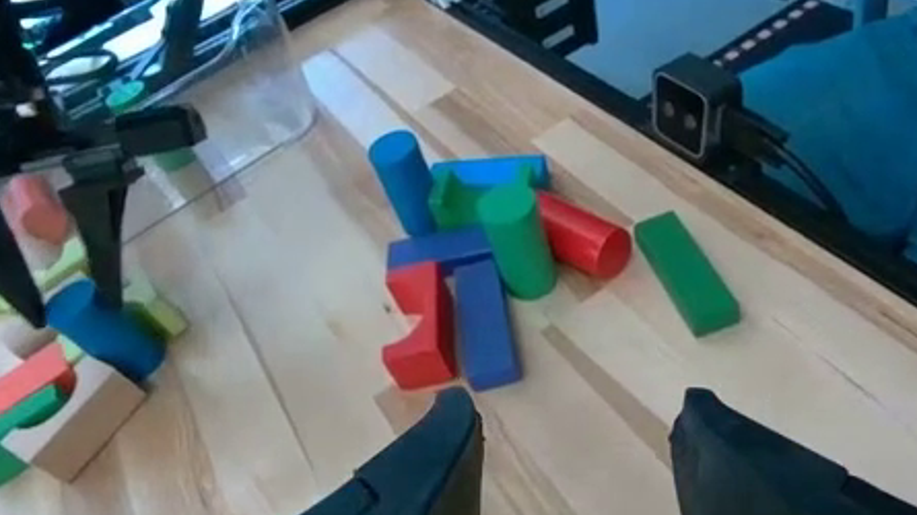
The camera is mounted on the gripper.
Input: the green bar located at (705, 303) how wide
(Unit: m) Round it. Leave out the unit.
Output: 0.03
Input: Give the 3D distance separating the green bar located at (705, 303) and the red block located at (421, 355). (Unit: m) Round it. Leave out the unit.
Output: 0.14
